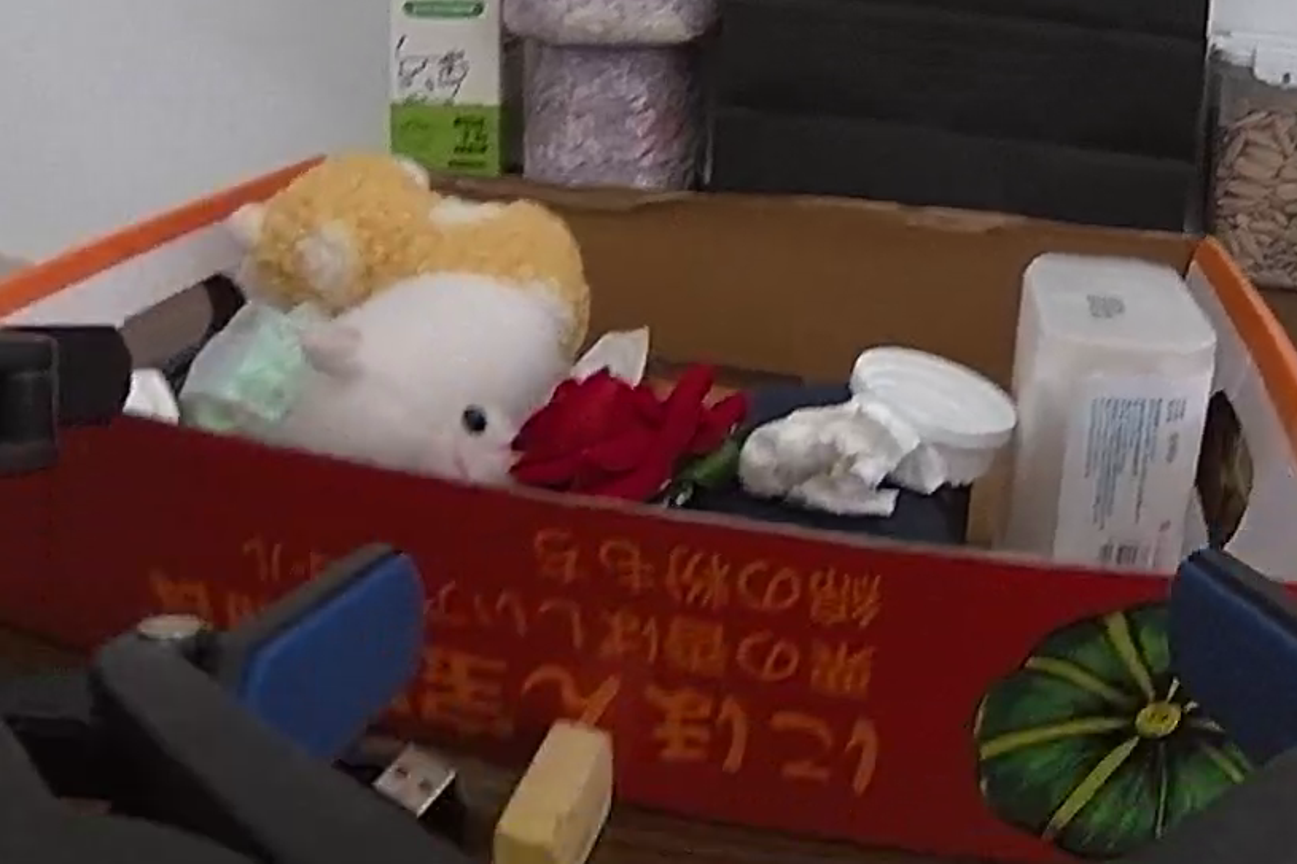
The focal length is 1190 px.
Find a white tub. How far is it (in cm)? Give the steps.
Pixel: (1108, 420)
Edges: (1018, 404), (1203, 420)
Span in the image = √((1203 - 1018)² + (420 - 404)²) = 186 px
Real span ≈ 4.1 cm
Depth = focal length · real span / span in the image = 1190 · 4.1 / 186 = 26.2 cm
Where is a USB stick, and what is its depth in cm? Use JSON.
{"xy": [416, 778], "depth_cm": 18.6}
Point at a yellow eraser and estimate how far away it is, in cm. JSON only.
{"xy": [554, 802], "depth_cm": 18.3}
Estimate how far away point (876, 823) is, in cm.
19.8
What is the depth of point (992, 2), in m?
0.578
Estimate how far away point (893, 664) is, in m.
0.186
